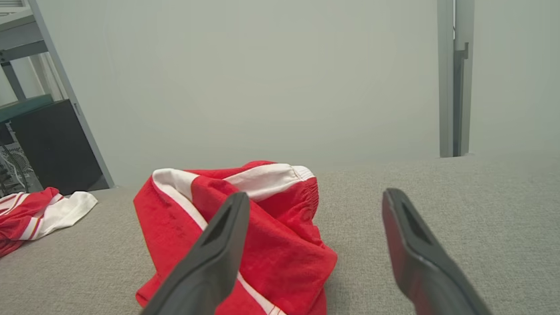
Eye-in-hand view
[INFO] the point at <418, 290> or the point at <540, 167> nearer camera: point at <418, 290>
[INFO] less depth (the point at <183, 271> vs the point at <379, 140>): point at <183, 271>
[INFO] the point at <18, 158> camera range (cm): 146.8
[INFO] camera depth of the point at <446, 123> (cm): 75.0
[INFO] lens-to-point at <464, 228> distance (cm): 31.1
